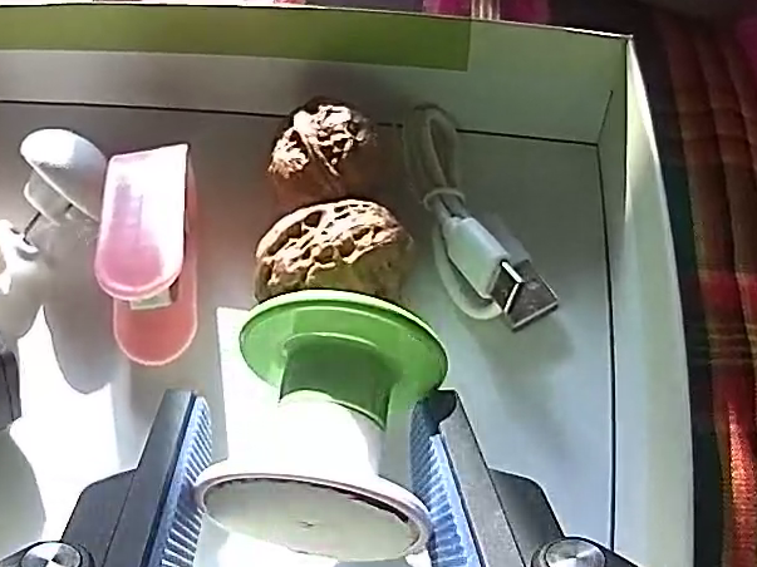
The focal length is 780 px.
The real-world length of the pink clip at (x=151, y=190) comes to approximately 5 centimeters.
